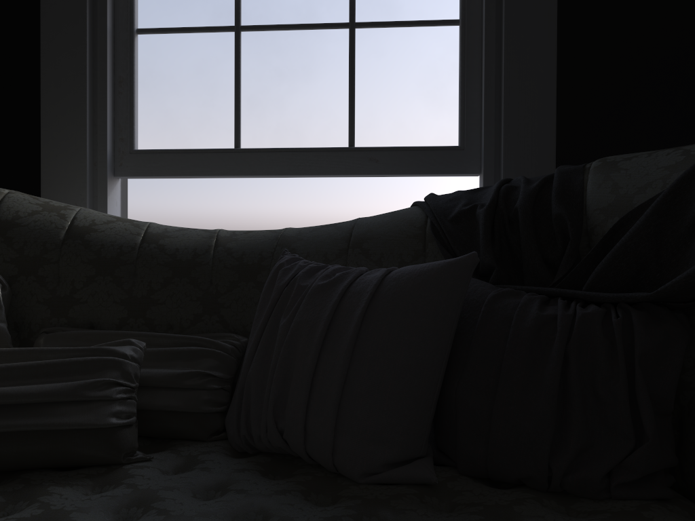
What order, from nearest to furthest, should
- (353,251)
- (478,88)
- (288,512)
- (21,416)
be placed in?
(288,512) → (21,416) → (353,251) → (478,88)

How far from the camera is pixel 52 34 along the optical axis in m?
2.19

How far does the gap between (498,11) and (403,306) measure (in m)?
1.41

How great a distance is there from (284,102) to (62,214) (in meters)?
0.90

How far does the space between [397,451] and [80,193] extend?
64.4 inches

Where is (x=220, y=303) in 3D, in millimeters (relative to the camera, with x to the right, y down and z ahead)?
(-334, 81, 1578)

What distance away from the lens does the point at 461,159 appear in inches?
84.9

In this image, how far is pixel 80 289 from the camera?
1596mm

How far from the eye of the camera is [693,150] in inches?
50.6

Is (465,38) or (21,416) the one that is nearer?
(21,416)

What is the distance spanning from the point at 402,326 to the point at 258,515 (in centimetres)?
43

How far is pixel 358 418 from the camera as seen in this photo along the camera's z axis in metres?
1.12

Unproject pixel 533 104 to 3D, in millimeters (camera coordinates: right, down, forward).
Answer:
(636, -573, 2054)

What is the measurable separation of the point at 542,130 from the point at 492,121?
172 mm

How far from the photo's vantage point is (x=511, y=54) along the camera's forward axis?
2057 mm

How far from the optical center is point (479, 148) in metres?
2.15

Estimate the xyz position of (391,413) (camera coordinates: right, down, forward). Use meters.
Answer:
(0.08, 0.26, 1.13)

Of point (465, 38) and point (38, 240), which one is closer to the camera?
point (38, 240)

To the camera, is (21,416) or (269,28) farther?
(269,28)

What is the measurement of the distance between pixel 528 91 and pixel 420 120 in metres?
0.38

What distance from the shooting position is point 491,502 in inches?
40.2

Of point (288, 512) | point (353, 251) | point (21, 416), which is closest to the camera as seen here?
point (288, 512)

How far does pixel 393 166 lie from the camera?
218 centimetres
